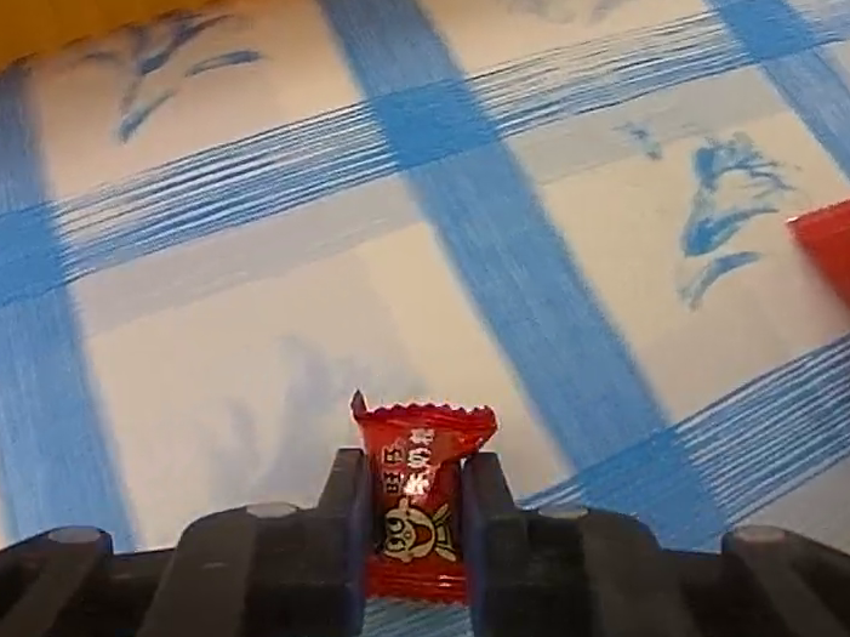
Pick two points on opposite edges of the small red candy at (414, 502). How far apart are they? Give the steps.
Real span: about 3.5 cm
Endpoints: (405, 601), (425, 403)
Span in the image = sqrt((425 - 405)^2 + (601 - 403)^2) = 199 px
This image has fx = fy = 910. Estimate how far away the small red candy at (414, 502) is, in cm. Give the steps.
Depth = focal length * real span / span in the image = 910 * 3.5 / 199 = 16.0 cm
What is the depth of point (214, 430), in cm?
18.7
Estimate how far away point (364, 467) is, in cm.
13.7
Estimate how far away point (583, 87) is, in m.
0.25
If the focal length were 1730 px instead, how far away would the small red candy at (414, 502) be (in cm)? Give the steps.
Depth = focal length * real span / span in the image = 1730 * 3.5 / 199 = 30.4 cm
